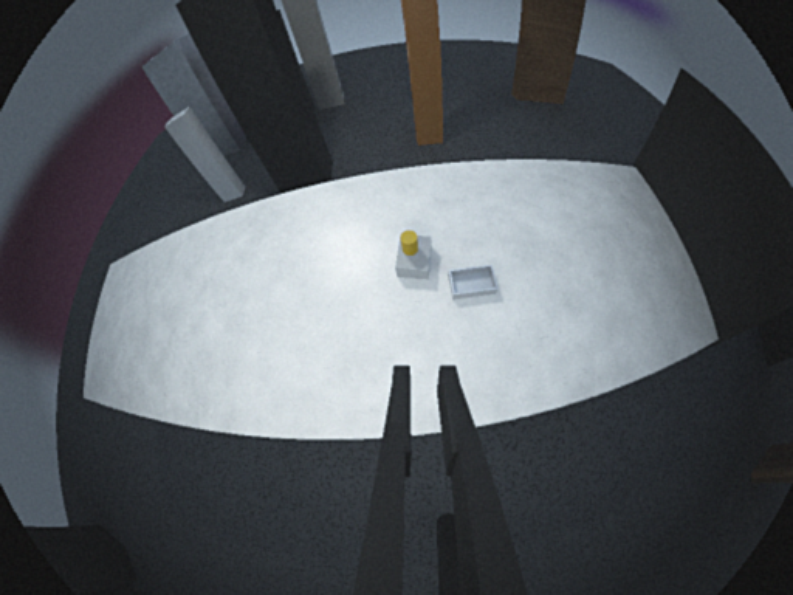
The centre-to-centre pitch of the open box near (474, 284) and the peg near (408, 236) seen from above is 11.4 centimetres.
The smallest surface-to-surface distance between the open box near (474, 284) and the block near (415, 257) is 3.2 centimetres.
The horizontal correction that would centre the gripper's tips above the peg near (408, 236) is 23.8 centimetres.
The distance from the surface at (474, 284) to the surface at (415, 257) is 10.7 centimetres.
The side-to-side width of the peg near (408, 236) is 2.7 centimetres.
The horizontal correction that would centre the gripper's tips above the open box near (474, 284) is 19.9 centimetres.
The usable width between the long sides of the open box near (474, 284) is 3.9 centimetres.
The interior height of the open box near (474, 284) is 1.7 centimetres.
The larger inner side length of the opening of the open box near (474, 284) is 6.9 centimetres.
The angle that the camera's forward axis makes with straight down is 24 degrees.
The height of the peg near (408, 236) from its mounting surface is 3.5 centimetres.
